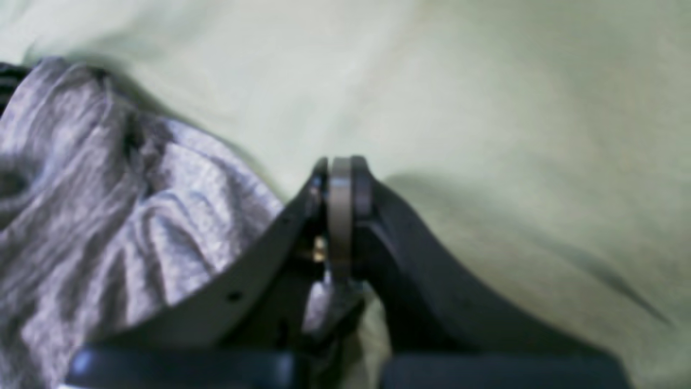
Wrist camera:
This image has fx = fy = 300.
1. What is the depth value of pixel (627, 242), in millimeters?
117 millimeters.
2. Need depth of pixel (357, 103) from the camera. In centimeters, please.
About 15.1 centimeters from the camera.
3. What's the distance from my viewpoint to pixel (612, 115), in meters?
Its depth is about 0.126 meters.
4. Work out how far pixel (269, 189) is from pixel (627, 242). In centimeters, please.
About 15.8 centimeters, straight-line.
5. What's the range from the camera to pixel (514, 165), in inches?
5.1 inches, roughly.
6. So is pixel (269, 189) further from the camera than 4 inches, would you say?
Yes
